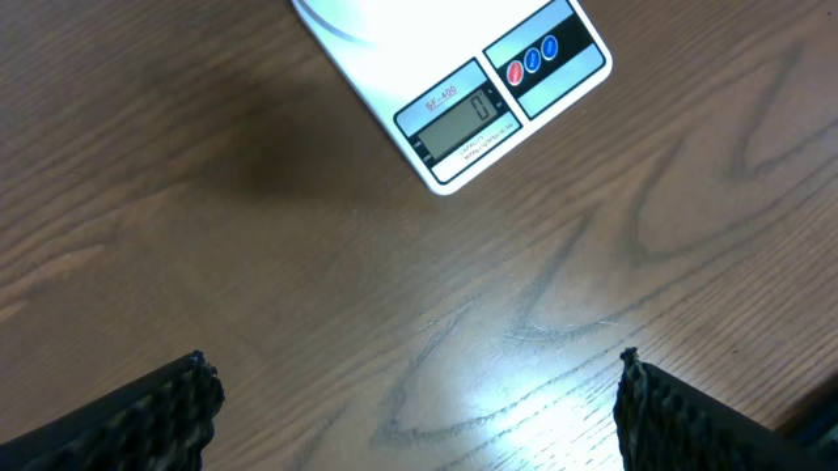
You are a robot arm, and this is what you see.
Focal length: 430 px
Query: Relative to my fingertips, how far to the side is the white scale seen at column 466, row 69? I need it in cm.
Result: right 2.8 centimeters
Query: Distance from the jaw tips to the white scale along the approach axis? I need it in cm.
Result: about 22.2 centimeters
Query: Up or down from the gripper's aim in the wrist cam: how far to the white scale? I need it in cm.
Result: up 4.8 centimeters
